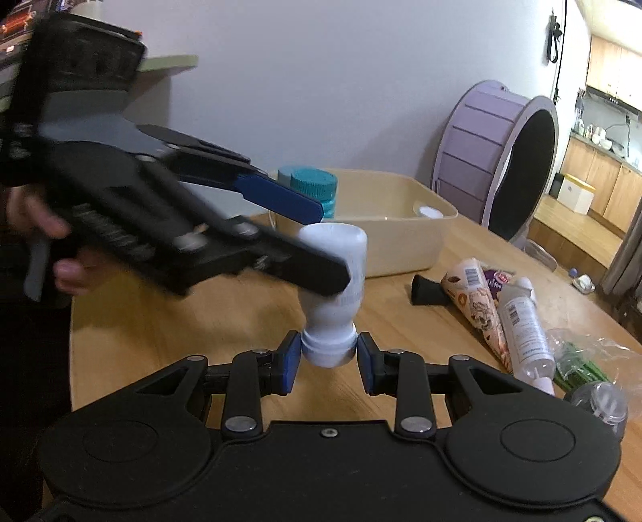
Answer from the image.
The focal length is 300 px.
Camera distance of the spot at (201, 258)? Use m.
The spot at (201, 258) sits about 0.085 metres away.
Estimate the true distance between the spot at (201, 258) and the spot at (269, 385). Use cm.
I'd say 5.3 centimetres.
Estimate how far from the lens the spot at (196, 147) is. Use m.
Roughly 0.164 metres from the viewpoint.
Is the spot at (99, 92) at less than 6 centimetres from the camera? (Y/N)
N
